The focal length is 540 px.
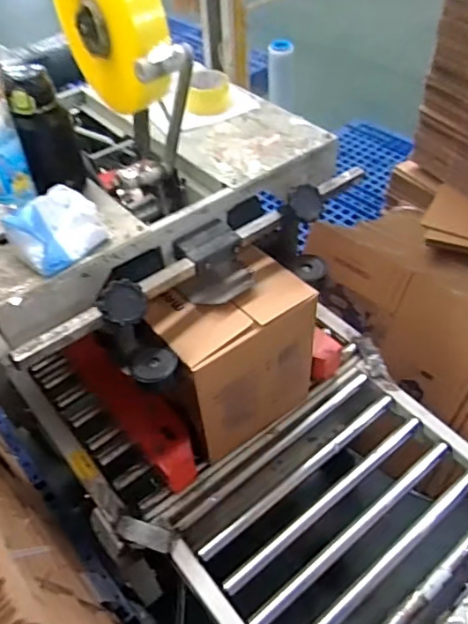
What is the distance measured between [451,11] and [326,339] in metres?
0.77

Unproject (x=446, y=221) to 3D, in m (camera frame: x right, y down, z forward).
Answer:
(0.567, -0.239, 1.445)

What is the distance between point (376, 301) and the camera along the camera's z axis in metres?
1.48

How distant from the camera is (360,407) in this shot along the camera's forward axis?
1.18 m

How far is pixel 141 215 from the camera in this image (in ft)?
3.26

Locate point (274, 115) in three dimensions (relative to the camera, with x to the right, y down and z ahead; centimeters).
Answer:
(7.8, -37.7, 106.1)

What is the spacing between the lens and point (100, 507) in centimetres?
102.7

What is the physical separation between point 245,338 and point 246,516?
0.40 metres

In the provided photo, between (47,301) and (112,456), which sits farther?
(112,456)

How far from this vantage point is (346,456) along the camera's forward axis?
1633 mm

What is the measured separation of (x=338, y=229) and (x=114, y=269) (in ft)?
2.88

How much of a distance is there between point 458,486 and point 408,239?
63.2 centimetres

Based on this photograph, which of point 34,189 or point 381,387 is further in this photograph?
point 381,387

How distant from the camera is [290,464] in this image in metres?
1.19

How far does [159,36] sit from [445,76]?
80.9cm

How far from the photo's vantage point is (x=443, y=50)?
1253 millimetres

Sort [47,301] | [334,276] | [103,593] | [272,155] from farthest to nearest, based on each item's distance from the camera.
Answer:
[334,276] → [103,593] → [272,155] → [47,301]

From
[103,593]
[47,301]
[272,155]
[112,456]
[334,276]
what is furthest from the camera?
[334,276]

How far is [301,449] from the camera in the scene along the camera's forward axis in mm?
1179

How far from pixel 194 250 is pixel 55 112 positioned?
29.1cm

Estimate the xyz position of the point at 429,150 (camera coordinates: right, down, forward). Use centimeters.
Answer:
(50.5, -41.4, 140.7)

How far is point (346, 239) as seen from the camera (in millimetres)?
1529

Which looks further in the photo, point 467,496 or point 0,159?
point 467,496
